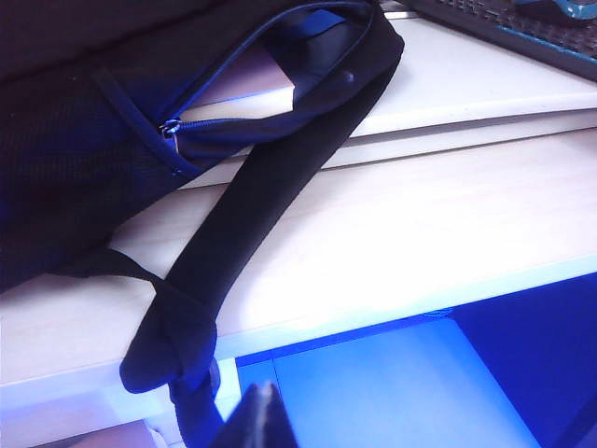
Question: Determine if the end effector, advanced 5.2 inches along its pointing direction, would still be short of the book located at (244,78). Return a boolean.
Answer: True

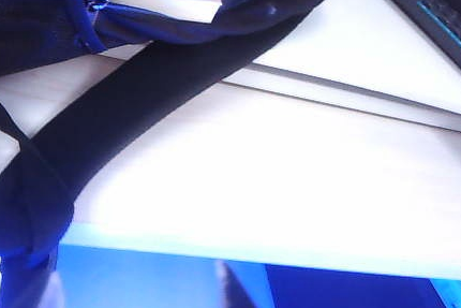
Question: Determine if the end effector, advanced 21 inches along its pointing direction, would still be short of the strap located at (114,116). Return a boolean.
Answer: False

